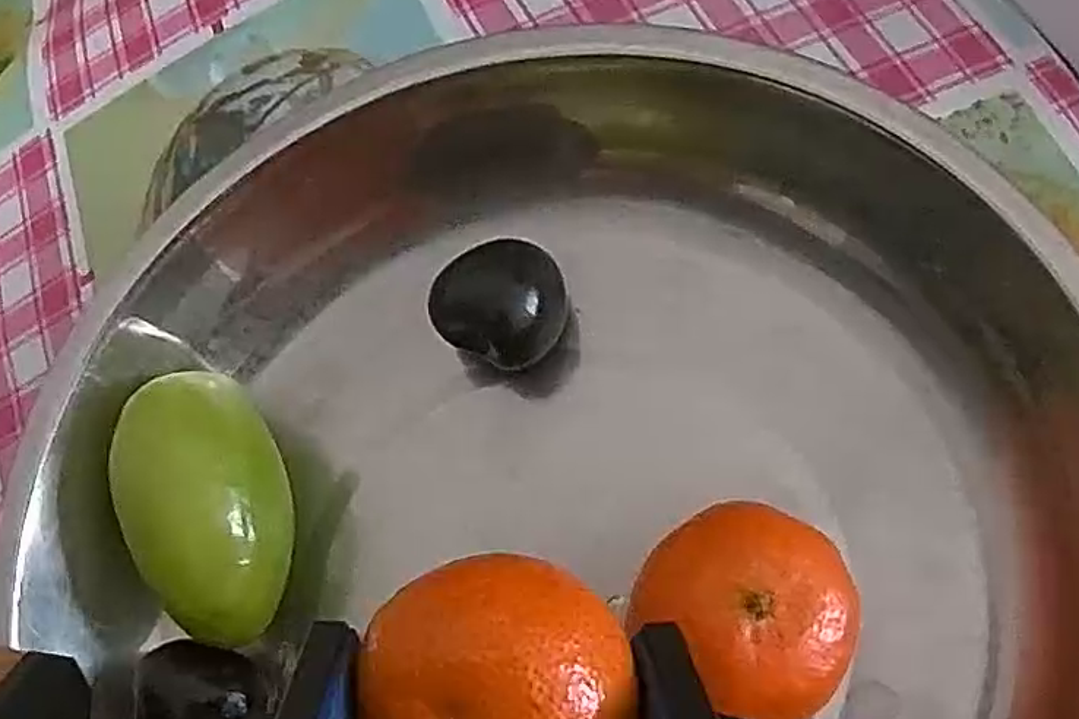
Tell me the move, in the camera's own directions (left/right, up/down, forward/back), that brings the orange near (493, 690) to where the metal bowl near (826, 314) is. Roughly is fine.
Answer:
7 cm to the right, 5 cm up and 7 cm forward
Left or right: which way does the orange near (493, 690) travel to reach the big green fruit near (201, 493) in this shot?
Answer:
left
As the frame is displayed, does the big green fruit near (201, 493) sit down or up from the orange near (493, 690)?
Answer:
up
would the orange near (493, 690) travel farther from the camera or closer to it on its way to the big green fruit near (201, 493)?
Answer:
farther
